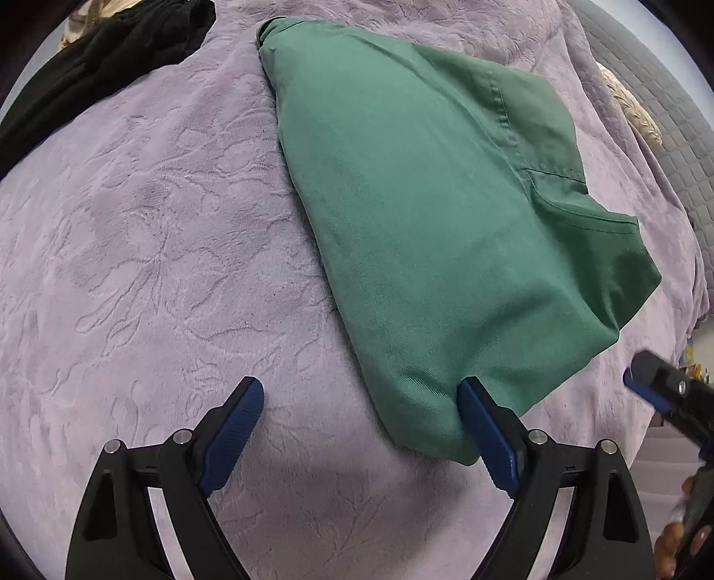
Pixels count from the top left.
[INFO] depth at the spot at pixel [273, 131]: 0.155 m
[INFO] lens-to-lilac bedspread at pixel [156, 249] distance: 0.114 m
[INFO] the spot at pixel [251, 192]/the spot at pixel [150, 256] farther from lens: The spot at pixel [251, 192]
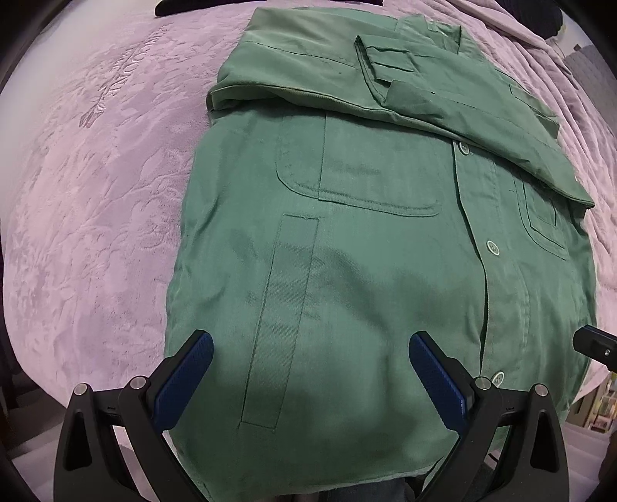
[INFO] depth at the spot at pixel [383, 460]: 0.114 m
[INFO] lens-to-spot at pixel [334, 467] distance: 0.114 m
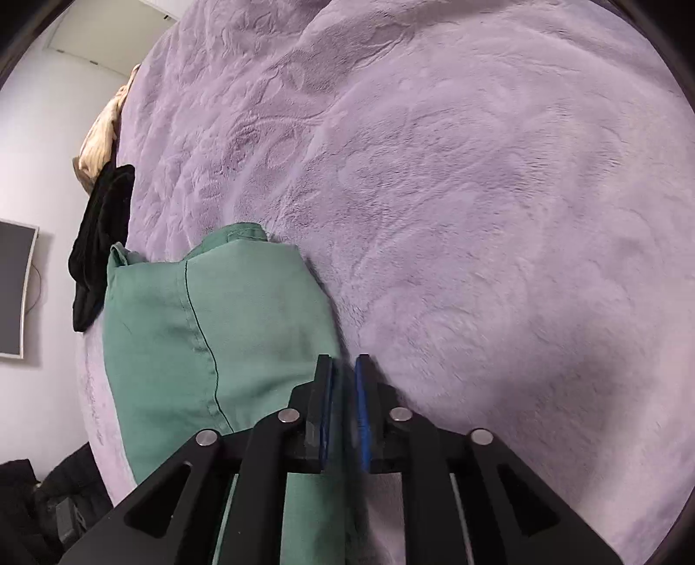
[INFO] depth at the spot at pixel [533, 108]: 0.078 m
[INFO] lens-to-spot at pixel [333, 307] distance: 0.137 m
